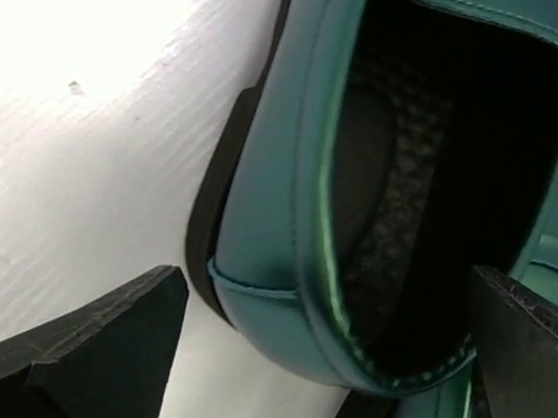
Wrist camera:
Where along the depth axis is the surface at <49, 194>, counting from the camera?
[1] 8 inches [2] 11 inches
Answer:
1
What's the camera's distance to the surface at <554, 246>?
[1] 13 inches [2] 4 inches [3] 8 inches [4] 22 inches
Answer:
3
closer to camera: the surface at <518, 298> or the surface at <63, 249>?
[1] the surface at <518, 298> [2] the surface at <63, 249>
Answer:
1
Which of the two, the surface at <462, 170> or the surface at <518, 392>, is further from the camera?
[1] the surface at <518, 392> [2] the surface at <462, 170>
Answer:
2
How far back from the lens is the surface at <433, 135>?
[1] 14 inches [2] 4 inches [3] 8 inches [4] 26 inches
Answer:
3
